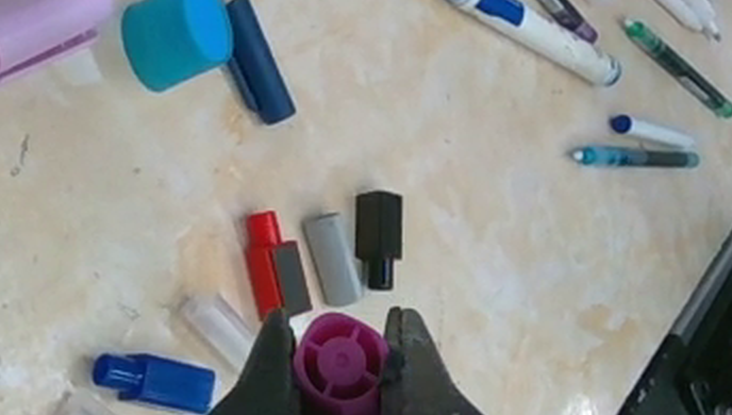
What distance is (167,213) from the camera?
0.882ft

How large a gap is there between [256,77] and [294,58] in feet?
0.090

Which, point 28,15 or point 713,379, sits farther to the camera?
point 713,379

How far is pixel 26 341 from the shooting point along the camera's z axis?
0.764 feet

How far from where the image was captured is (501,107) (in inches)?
15.61

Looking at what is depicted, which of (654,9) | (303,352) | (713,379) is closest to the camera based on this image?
(303,352)

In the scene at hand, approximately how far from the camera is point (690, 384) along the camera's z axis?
463 mm

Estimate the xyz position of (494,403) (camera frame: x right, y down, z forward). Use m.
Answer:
(0.051, 0.077, 0.365)

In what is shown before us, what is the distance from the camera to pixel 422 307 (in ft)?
1.122

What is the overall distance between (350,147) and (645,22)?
0.824 ft

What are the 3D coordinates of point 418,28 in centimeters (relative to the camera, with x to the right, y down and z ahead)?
(2.0, -7.0, 36.4)

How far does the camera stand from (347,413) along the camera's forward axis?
12.1cm

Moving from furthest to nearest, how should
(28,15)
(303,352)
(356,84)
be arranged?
(356,84)
(28,15)
(303,352)

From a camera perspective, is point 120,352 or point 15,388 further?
point 120,352

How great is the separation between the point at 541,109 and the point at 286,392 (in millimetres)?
330

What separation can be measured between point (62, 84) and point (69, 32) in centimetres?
2.1

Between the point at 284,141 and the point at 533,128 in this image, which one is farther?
the point at 533,128

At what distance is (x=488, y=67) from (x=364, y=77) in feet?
0.254

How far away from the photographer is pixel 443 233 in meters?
0.356

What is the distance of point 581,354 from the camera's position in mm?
413

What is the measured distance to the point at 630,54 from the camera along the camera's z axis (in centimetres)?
48.6

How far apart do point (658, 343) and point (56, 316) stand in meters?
0.322

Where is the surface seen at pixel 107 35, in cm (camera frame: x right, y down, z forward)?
(-7.4, -4.9, 26.3)
